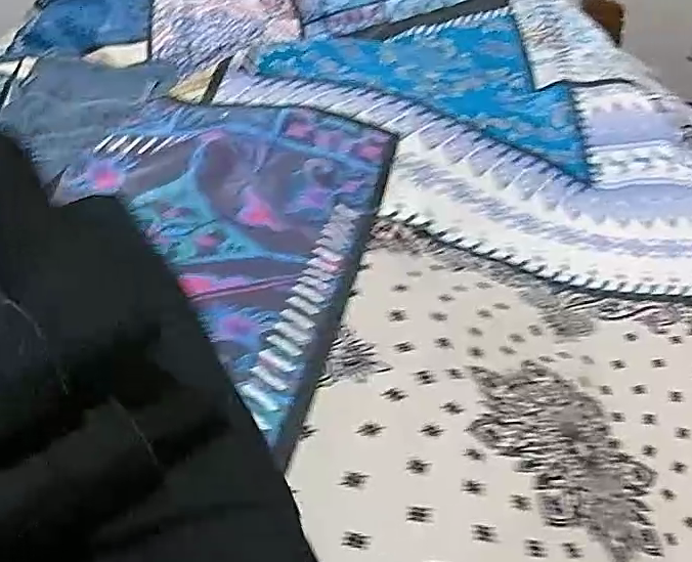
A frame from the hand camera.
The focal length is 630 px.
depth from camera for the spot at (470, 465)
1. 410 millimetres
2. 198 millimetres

2

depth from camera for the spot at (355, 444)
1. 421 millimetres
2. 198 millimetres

2

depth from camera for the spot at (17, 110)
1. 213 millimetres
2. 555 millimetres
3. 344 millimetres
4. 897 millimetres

2

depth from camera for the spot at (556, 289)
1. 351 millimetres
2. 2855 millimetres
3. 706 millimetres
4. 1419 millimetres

1

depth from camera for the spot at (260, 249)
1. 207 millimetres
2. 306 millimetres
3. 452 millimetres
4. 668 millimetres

2

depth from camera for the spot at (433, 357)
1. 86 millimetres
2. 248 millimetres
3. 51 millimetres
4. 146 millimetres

2

